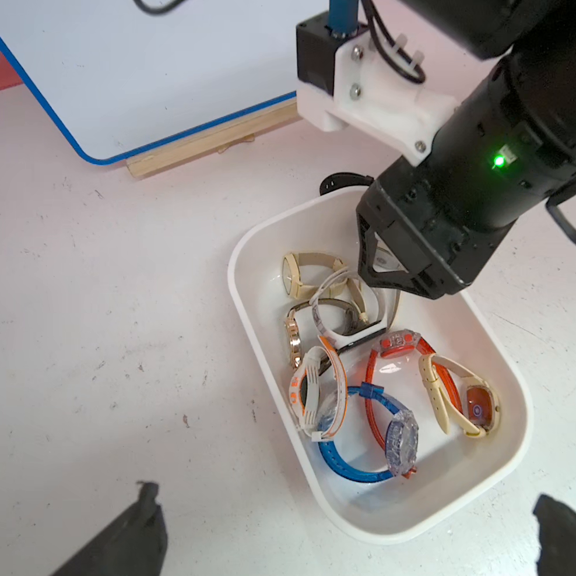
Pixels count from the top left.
the white storage box at (387,531) lateral offset from jaws = right 2.7 centimeters
fingertips to the white storage box at (387,531) along approach axis = 9.5 centimeters
required vertical TCP shift to the white storage box at (387,531), wrist frame = down 14.0 centimeters
